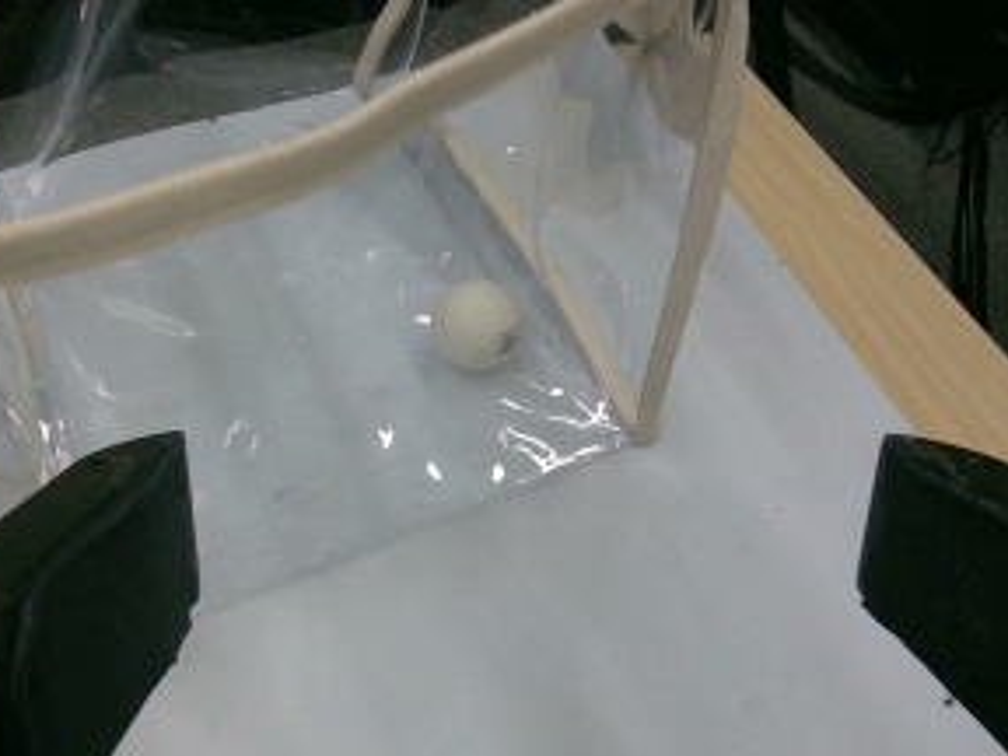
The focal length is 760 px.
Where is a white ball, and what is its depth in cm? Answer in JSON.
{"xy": [477, 313], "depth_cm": 37.0}
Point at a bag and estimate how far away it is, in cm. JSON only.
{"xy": [204, 183], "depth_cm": 11.8}
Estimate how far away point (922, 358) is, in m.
0.40
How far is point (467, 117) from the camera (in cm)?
42.8
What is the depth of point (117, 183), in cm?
38.9
